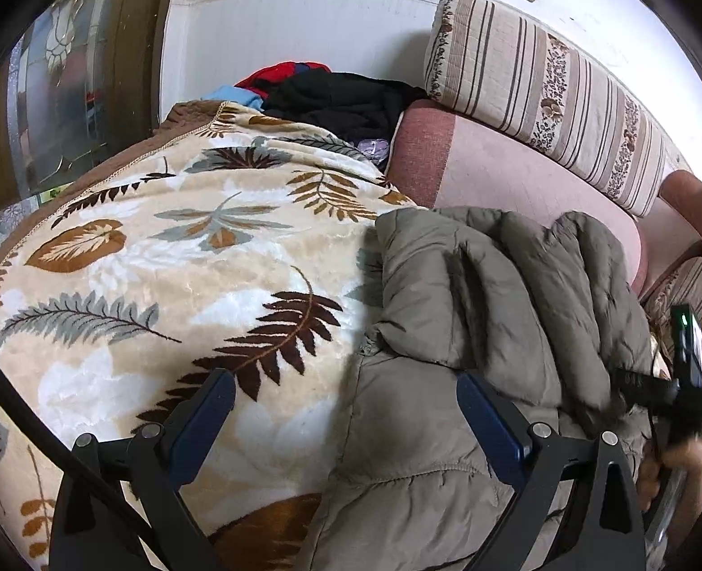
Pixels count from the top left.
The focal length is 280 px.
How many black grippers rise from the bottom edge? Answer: There are two black grippers at the bottom edge.
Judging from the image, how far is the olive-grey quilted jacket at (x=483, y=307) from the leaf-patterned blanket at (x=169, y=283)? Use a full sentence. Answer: A string stretched from the olive-grey quilted jacket at (x=483, y=307) to the leaf-patterned blanket at (x=169, y=283) would measure 26.6 centimetres.
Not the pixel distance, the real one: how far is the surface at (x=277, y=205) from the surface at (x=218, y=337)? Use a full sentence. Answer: Between the surface at (x=277, y=205) and the surface at (x=218, y=337), the distance is 22.1 centimetres.
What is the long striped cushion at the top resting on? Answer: It is resting on the pink back of the sofa.
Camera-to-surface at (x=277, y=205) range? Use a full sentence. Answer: The z-distance from the camera to the surface at (x=277, y=205) is 35.6 centimetres.
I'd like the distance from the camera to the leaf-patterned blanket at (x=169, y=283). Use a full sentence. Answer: Seen from the camera, the leaf-patterned blanket at (x=169, y=283) lies at a depth of 21.4 centimetres.
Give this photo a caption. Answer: A grey quilted jacket lies on a cream blanket with a leaf pattern, in front of two robot grippers.
